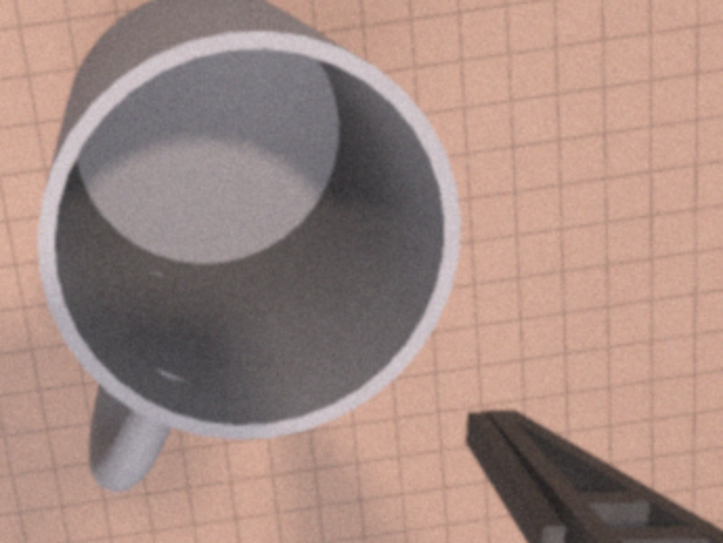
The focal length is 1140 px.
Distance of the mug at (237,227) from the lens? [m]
0.32

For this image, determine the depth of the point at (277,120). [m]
0.31

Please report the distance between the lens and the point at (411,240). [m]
0.24

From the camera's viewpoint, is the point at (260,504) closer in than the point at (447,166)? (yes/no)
No.

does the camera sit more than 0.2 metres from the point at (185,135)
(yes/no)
Yes.

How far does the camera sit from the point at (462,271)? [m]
0.34

